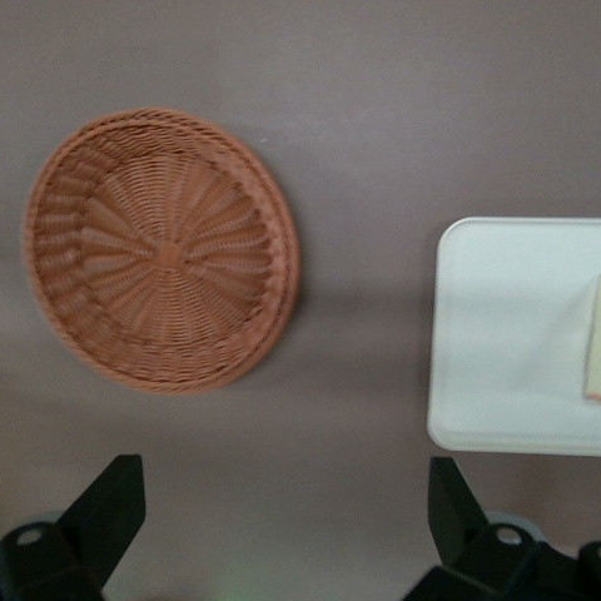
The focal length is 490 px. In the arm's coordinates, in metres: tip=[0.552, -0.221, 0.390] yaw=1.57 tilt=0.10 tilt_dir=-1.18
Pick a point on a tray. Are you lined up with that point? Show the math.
Tray: pixel (498, 376)
Spot straight below the gripper: (345, 283)
Gap right in the image ≈ 0.173 m
Gap up in the image ≈ -0.105 m
Image right, in the arm's axes = (cos(yaw), sin(yaw)) = (cos(1.57), sin(1.57)) = (0.001, 1.000)
Image up, in the arm's axes = (-sin(yaw), cos(yaw)) = (-1.000, 0.001)
Move = gap right × image right + gap up × image up = 0.173 × (0.001, 1.000) + (-0.105) × (-1.000, 0.001) = (0.105, 0.173) m
Goal = tip + move = (0.552, -0.221) + (0.105, 0.173) = (0.657, -0.048) m
Distance to move = √(0.105² + 0.173²) = 0.202 m
Lined up (within 0.02 m)? 0.202 ≥ 0.02, so no
